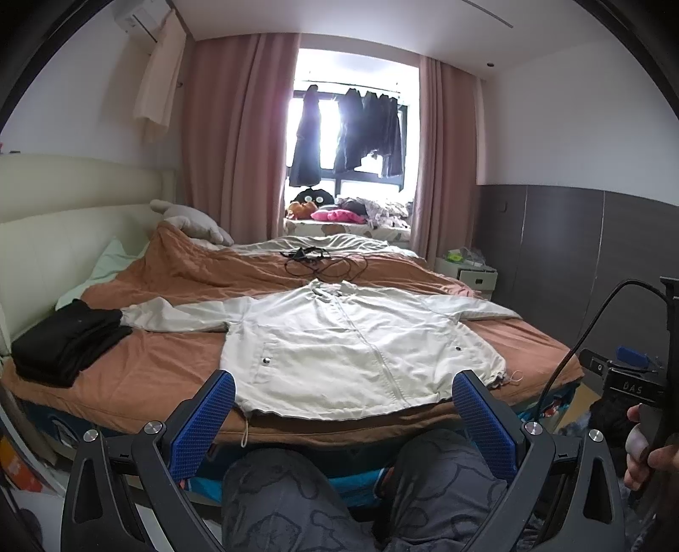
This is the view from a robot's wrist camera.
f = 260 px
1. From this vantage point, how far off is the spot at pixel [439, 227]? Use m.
Looks like 2.08 meters.
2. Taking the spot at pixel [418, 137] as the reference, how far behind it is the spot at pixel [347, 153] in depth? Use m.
The spot at pixel [347, 153] is 0.33 meters farther back.
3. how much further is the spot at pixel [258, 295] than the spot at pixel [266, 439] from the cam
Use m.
Around 0.62 meters deeper.
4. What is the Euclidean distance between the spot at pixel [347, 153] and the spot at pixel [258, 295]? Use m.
The distance is about 1.85 meters.
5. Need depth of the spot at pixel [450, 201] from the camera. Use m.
Approximately 2.03 meters.
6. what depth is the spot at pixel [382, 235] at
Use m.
I'd estimate 2.16 meters.
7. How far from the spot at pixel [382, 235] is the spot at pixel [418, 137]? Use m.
0.94 meters or so.
